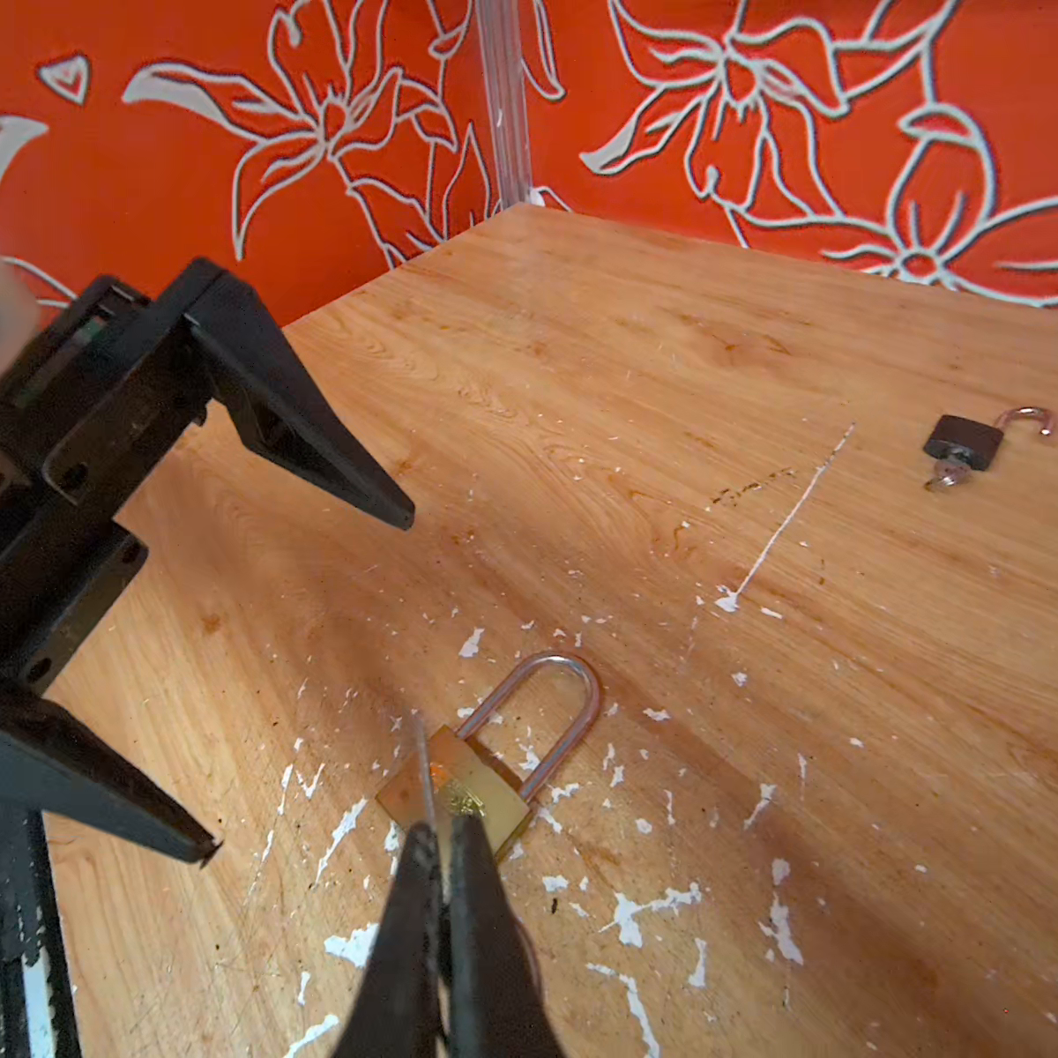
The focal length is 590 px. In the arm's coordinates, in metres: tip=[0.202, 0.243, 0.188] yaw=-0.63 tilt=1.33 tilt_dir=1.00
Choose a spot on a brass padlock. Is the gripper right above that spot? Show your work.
Brass padlock: at (468, 784)
Going straight down, the gripper lands: below the picture
Error right in the picture ≈ -0.021 m
Error up in the picture ≈ 0.086 m
Picture right, in the arm's axes = (cos(yaw), sin(yaw)) = (cos(-0.63), sin(-0.63)) = (0.808, -0.589)
Picture up, in the arm's axes = (-sin(yaw), cos(yaw)) = (0.589, 0.808)
Move = error right × picture right + error up × picture up = -0.021 × (0.808, -0.589) + 0.086 × (0.589, 0.808) = (0.034, 0.082) m
Target = tip + move = (0.202, 0.243) + (0.034, 0.082) = (0.236, 0.325) m
Length of the move = √(0.034² + 0.082²) = 0.089 m
Lined up (within 0.02 m)? 0.089 ≥ 0.02, so no
